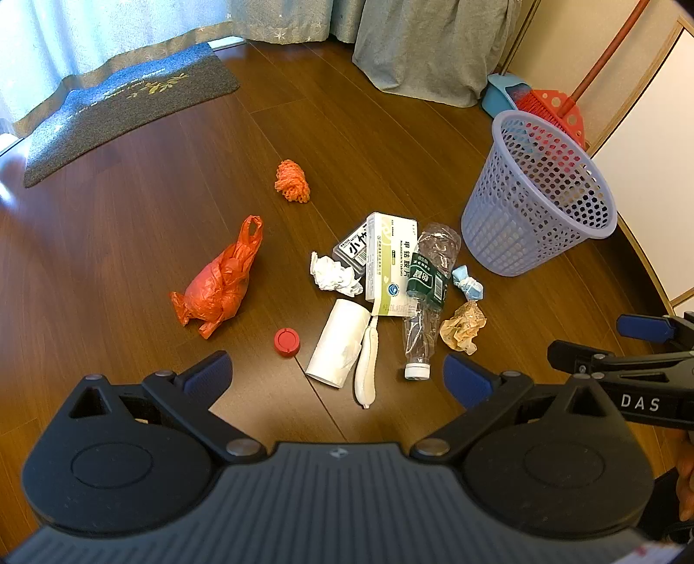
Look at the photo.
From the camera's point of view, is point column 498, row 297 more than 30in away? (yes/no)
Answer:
No.
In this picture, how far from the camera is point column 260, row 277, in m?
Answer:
Point column 260, row 277 is at a depth of 0.408m.
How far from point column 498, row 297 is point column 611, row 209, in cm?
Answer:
Point column 611, row 209 and point column 498, row 297 are 23.1cm apart.
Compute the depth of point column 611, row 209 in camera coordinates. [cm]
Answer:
The camera sees point column 611, row 209 at a depth of 33.3cm.
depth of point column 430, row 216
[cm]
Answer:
From the viewpoint of this photo, point column 430, row 216 is 50.1cm away.
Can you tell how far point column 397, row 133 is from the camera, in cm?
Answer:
From the viewpoint of this photo, point column 397, row 133 is 57.8cm away.
